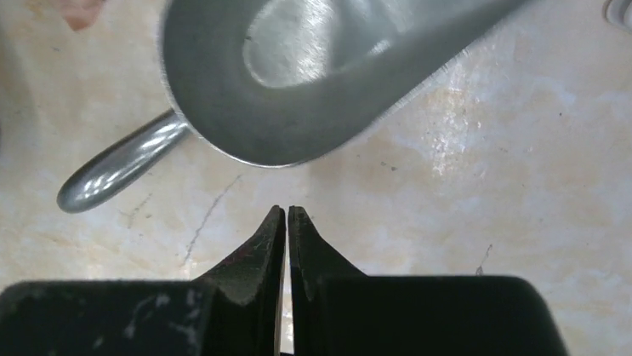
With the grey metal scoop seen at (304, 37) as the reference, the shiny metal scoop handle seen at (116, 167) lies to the left in the picture.
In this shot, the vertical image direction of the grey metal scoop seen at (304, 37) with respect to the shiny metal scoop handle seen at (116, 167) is up.
